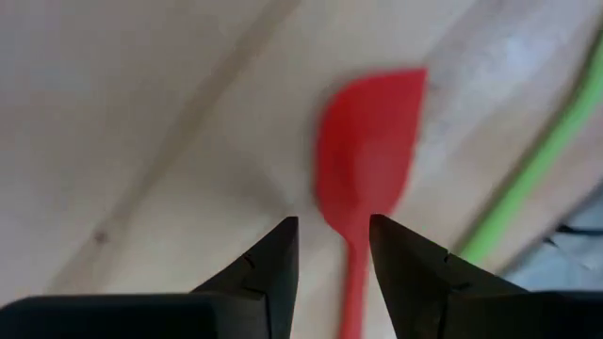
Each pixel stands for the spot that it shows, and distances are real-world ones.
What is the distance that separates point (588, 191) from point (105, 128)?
0.885 feet

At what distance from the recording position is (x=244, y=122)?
9.1 cm

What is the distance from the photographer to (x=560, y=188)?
0.19 meters

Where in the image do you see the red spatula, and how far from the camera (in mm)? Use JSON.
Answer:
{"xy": [363, 150], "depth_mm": 112}

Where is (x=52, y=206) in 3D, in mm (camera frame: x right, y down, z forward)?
(-69, 9, 82)

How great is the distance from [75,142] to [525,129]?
178 millimetres

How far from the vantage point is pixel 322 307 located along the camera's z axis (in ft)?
0.53

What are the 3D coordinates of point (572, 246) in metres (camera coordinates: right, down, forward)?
(0.191, 0.052, 0.215)

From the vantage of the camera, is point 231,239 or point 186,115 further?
point 231,239

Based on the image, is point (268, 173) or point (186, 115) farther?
point (268, 173)

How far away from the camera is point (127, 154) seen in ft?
0.27

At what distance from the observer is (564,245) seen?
0.21 m

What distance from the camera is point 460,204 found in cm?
15.8

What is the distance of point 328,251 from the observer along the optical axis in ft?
0.45

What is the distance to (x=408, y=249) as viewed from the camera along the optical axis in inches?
3.03

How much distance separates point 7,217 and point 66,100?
37 mm

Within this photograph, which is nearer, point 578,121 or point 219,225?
point 219,225

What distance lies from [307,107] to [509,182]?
0.428ft
